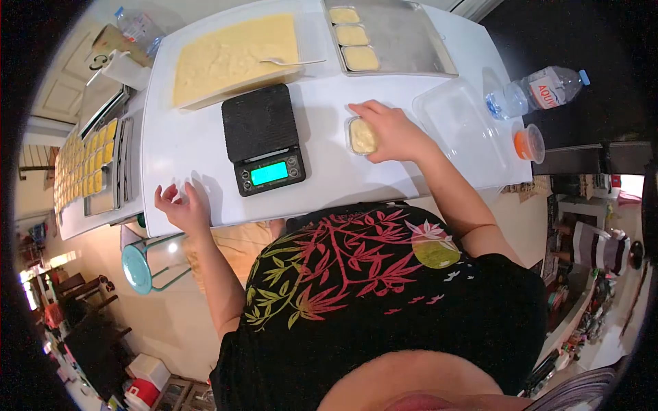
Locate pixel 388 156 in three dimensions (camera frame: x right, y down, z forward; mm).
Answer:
(84, -92, 327)

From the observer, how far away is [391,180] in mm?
399

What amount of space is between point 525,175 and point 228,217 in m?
0.80

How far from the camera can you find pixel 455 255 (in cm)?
20.7

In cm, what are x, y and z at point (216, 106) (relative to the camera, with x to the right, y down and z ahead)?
(-23.0, -20.4, 31.6)

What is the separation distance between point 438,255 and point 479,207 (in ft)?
0.54

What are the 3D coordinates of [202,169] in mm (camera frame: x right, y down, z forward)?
(-272, -90, 356)

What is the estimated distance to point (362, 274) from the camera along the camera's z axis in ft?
0.68

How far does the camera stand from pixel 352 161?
0.39 m

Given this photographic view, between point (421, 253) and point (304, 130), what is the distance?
0.30m

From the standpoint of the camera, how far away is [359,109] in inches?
13.46

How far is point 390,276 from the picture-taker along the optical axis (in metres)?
0.20

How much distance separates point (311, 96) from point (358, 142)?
136 mm

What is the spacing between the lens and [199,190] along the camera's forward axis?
36.2 centimetres

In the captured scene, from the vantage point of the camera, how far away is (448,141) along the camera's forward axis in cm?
40.4

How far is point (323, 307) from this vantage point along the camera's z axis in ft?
0.62

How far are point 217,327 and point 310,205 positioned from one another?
1.002 feet

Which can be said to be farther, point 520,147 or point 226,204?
point 520,147

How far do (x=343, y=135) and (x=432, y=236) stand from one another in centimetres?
25.2
